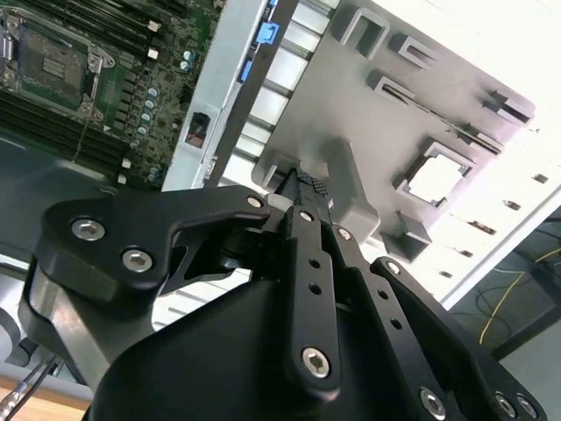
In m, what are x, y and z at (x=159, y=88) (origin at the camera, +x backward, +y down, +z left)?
(-0.326, -0.113, 0.112)

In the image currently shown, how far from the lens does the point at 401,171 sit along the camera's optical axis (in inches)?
14.73

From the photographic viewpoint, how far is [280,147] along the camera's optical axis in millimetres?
366

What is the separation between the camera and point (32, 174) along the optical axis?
13.11 inches

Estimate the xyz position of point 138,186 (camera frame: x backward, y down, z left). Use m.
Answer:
(-0.384, -0.024, 0.156)

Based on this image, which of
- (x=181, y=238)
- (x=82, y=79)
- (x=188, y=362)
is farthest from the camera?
(x=82, y=79)

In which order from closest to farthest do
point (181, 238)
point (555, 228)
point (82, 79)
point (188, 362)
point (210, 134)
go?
1. point (188, 362)
2. point (181, 238)
3. point (210, 134)
4. point (82, 79)
5. point (555, 228)

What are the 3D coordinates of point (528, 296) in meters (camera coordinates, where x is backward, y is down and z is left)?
(-1.557, 0.399, -1.130)

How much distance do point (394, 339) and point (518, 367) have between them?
2.12m

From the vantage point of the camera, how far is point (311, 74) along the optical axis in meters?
0.33

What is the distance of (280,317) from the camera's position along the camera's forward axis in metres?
0.08

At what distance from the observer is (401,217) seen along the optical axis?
39.7 centimetres

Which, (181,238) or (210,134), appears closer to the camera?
(181,238)

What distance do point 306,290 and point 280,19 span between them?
0.913 ft

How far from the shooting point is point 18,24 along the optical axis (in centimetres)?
29.8

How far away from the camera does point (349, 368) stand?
7.5 cm

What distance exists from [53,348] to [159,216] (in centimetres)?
3.9

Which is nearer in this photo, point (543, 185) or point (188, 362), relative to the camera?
point (188, 362)

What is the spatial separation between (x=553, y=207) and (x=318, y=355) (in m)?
0.45

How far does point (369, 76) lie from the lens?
325 millimetres

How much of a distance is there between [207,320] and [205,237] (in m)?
0.03

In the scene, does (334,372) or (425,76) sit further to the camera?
(425,76)

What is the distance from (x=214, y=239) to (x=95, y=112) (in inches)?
11.76
